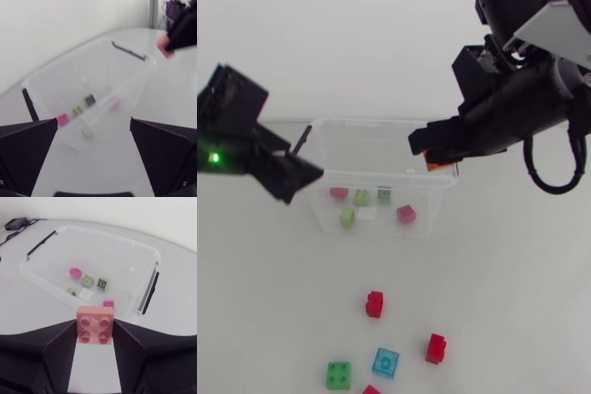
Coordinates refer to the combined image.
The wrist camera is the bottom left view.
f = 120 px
Input: Estimate the real-world distance between the orange four-stud brick at pixel (95, 322) and the surface at (192, 281). [inches] Round it. Number only.
Output: 19
Input: Of the orange four-stud brick at pixel (95, 322) and the surface at (100, 352), which is a longer way from the camera?
Output: surface at (100, 352)
Input: I'm trying to tell which is farther from the camera, the surface at (88, 285) or the surface at (9, 217).
Output: surface at (9, 217)
Input: Tell me which of the surface at (25, 284) and the surface at (20, 207) is more distant from the lens.
Output: surface at (20, 207)
Input: Based on this photo, what's the distance between the surface at (88, 285) and the surface at (25, 284)? [inches] Round it. Number only.
Output: 10
Input: What distance separates the surface at (192, 281) from the camera? [inches] Round it. Number only.
Output: 16
